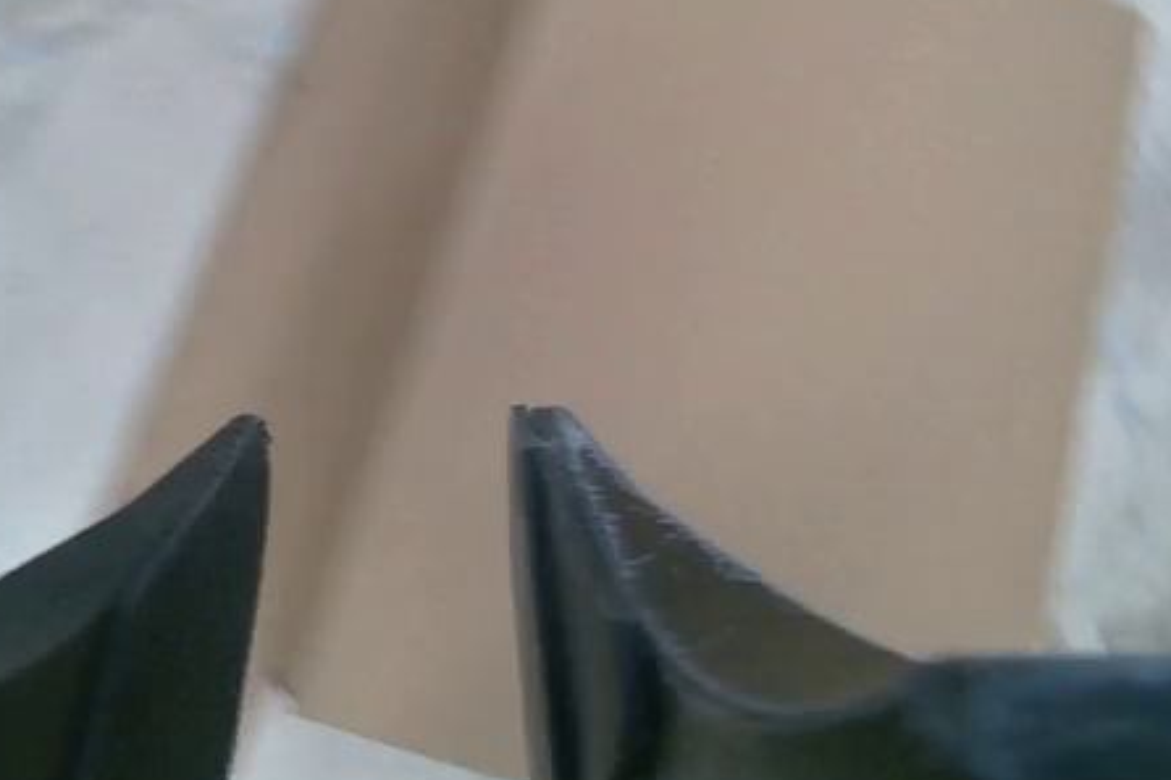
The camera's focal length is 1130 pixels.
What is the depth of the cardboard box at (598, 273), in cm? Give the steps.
Real span ≈ 23.8 cm
Opposite edges: (267, 137), (1063, 465)
Span in pixels = √((1063 − 267)² + (465 − 137)²) = 861 px
Distance from the camera = focal length × real span ÷ span in pixels = 1130 × 23.8 ÷ 861 = 31.2 cm
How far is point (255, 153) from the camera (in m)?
0.328
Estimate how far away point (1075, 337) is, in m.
0.309
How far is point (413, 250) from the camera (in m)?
0.334
